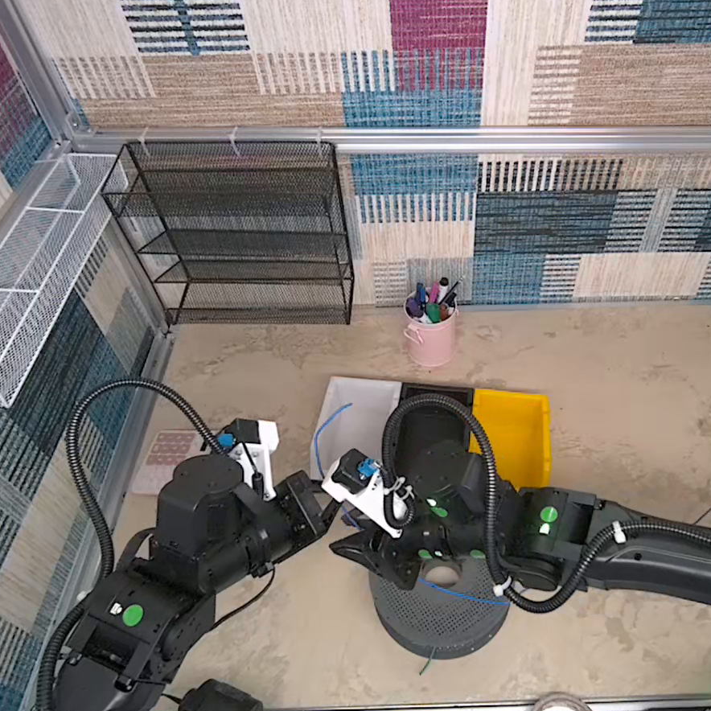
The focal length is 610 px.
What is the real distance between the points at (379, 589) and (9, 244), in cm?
65.4
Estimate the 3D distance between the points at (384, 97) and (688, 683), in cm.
93.7
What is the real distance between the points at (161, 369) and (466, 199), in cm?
65.7
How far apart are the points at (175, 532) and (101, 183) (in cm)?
61.8
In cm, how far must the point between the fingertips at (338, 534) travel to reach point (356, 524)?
2.3
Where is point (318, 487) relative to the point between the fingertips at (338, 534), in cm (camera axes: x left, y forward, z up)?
0.6, -8.2, 6.9
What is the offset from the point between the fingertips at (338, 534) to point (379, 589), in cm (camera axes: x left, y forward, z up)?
-3.5, 12.5, -10.7
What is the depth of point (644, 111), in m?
0.974
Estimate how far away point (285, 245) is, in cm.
115.5
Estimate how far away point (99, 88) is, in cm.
91.1
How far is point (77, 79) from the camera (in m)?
0.901
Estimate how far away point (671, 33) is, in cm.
87.8
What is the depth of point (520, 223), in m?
1.140
